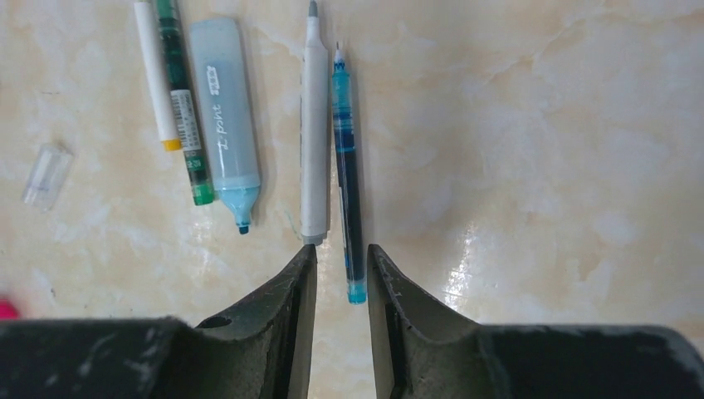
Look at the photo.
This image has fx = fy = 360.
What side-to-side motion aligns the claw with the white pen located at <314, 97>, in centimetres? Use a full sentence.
Lining my fingers up with the white pen located at <314, 97> takes a sideways move of 1.3 cm to the left.
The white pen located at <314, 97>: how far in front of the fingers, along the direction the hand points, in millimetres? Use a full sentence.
Along where the gripper points, the separation between its tips and the white pen located at <314, 97> is 60 mm.
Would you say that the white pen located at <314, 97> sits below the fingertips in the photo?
No.
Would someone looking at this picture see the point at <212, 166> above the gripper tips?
Yes.
